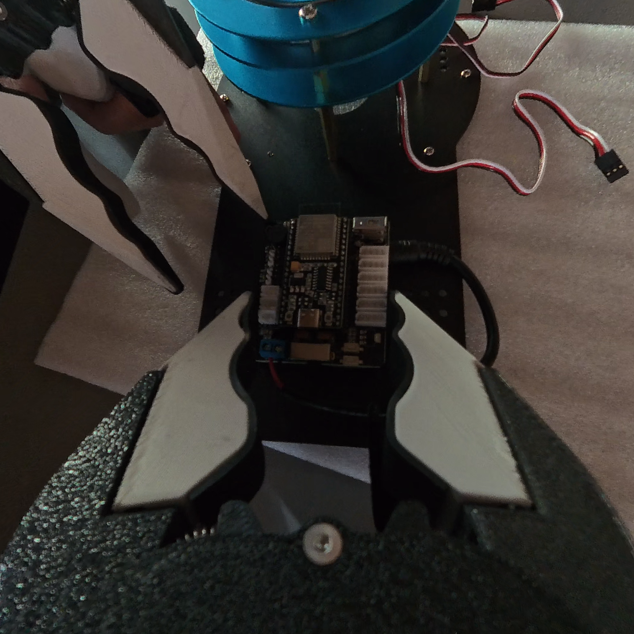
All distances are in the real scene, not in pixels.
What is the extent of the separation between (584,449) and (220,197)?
0.225 meters

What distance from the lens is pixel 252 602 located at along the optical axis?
4.4 centimetres

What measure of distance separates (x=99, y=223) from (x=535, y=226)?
208mm

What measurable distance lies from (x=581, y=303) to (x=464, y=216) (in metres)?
0.069

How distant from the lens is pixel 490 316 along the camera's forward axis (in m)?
0.148

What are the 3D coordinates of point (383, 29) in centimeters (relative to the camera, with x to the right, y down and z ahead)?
(2.6, -10.8, 13.1)

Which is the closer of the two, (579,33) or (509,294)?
(509,294)

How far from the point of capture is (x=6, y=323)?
8.42 inches

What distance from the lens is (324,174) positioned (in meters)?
0.191

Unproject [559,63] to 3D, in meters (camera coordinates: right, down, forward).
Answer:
(0.140, -0.145, 0.194)

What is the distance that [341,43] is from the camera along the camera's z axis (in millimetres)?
131

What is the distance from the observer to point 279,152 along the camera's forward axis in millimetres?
201

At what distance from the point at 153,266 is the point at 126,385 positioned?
0.223ft

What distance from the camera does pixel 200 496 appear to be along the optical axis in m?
0.062

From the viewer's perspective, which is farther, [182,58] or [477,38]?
[477,38]

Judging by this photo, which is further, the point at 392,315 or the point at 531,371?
the point at 531,371

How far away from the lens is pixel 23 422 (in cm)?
19.1

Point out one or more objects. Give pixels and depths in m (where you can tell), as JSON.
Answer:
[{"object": "blue stacked turntable", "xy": [316, 36], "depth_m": 0.125}, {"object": "white foam sheet", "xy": [577, 274], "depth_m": 0.158}, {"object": "black circuit board", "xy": [319, 286], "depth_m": 0.138}, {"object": "long black base plate", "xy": [425, 297]}, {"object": "black cable", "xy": [482, 298]}]
